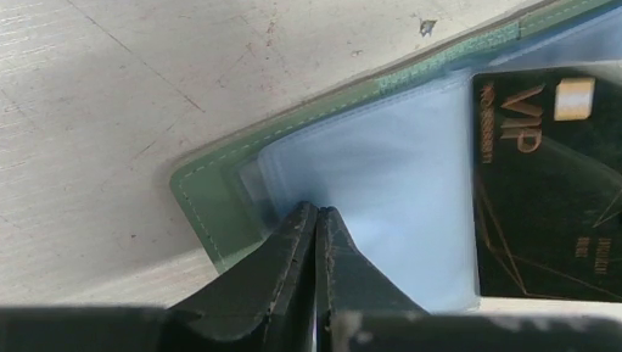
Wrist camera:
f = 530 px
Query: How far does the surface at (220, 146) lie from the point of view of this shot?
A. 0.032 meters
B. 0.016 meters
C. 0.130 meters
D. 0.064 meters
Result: C
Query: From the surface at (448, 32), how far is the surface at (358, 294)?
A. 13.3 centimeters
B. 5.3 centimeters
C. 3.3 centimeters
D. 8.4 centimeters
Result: D
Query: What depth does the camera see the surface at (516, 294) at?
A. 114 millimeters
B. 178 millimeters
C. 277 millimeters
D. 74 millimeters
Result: B
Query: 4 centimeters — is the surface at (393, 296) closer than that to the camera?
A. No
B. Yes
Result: A
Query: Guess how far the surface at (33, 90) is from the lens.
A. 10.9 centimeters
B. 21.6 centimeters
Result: A
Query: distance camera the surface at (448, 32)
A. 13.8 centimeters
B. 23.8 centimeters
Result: A
